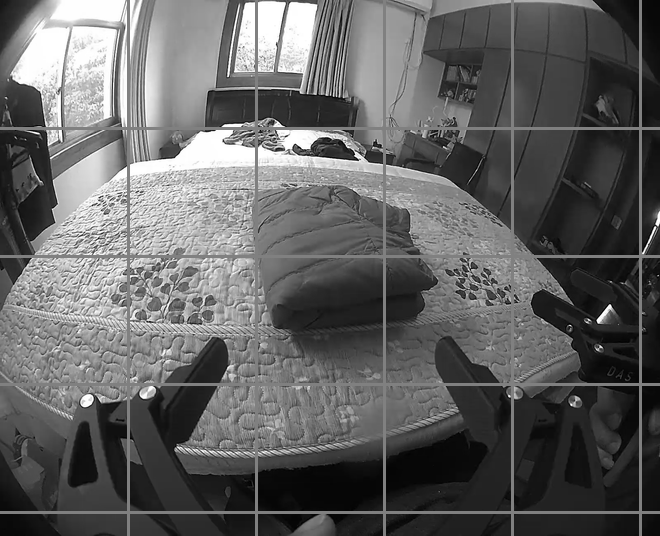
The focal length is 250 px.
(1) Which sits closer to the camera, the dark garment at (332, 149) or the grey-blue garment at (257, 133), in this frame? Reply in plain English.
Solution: The dark garment at (332, 149) and the grey-blue garment at (257, 133) differ in depth, and the closer of them is the dark garment.
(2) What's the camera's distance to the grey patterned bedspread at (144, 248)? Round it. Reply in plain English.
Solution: The distance from the camera to the grey patterned bedspread at (144, 248) is 42 centimetres.
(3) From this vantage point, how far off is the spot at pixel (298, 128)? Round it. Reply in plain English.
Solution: From the viewpoint of this photo, the spot at pixel (298, 128) is 268 centimetres away.
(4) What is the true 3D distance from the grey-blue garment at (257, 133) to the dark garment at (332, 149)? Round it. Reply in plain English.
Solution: In the real scene, the grey-blue garment at (257, 133) and the dark garment at (332, 149) are separated by 149 centimetres, point to point.
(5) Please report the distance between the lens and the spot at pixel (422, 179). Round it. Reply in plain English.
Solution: The depth of the spot at pixel (422, 179) is 95 centimetres.
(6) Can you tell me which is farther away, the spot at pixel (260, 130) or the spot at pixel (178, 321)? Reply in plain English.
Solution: Between the spot at pixel (260, 130) and the spot at pixel (178, 321), the object deeper in the scene is the spot at pixel (260, 130).
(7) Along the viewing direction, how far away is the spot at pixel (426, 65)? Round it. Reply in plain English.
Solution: The camera's distance to the spot at pixel (426, 65) comes out to 235 centimetres.
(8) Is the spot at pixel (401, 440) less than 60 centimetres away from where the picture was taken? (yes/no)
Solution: yes
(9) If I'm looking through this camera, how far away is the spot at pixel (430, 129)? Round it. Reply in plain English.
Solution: From the lens, the spot at pixel (430, 129) is about 282 centimetres away.
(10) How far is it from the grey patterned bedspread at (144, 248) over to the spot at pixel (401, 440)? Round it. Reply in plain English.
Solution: The distance from the grey patterned bedspread at (144, 248) to the spot at pixel (401, 440) is 56 centimetres.
